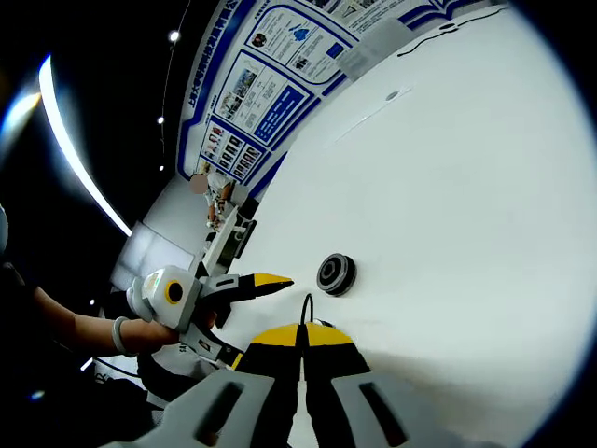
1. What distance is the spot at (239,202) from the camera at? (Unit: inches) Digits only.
91.4
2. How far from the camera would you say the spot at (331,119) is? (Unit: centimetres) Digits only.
65.7
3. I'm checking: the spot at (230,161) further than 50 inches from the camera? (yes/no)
yes
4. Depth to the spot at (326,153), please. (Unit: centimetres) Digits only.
47.2
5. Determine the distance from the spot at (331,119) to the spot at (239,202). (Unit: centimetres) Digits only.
188.6
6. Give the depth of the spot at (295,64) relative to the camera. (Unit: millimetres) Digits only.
1553
